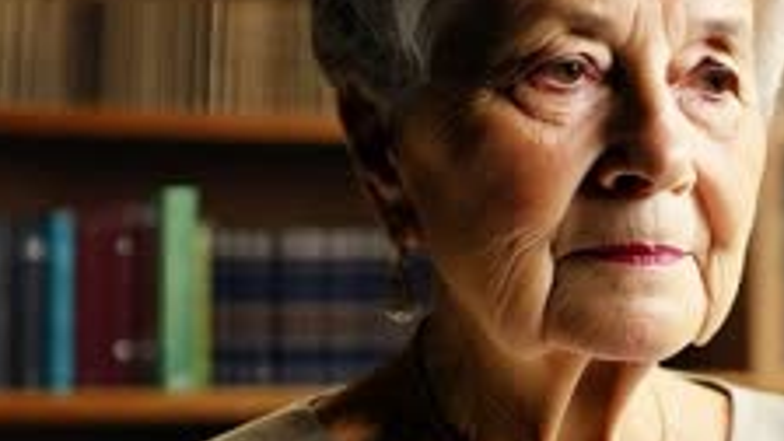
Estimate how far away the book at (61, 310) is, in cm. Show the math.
Endpoints: (60, 208), (59, 391)
Physical size ~ 26.0 cm
Size in the image = sqrt((60 - 59)**2 + (391 - 208)**2) = 183 px
Focal length ~ 2070 px
Distance from the camera = focal length * physical size / size in the image = 2070 * 26.0 / 183 = 294.1 cm
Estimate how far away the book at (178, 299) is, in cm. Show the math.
Endpoints: (178, 185), (178, 389)
Physical size ~ 29.5 cm
Size in the image = 389 - 185 = 204 px
Distance from the camera = focal length * physical size / size in the image = 2070 * 29.5 / 204 = 299.3 cm
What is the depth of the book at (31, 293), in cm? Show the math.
Endpoints: (29, 220), (28, 388)
Physical size ~ 23.7 cm
Size in the image = sqrt((29 - 28)**2 + (388 - 220)**2) = 168 px
Distance from the camera = focal length * physical size / size in the image = 2070 * 23.7 / 168 = 292.0 cm
